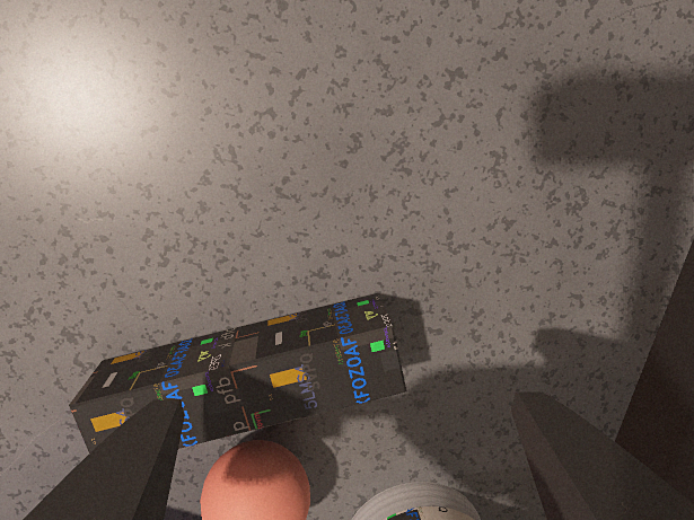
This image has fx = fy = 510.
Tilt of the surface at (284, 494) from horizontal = 51 deg
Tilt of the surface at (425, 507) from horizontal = 89 deg
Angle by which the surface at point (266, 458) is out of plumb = 8 deg
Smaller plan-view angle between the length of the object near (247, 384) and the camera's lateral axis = 12 deg
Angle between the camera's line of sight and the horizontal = 72 deg
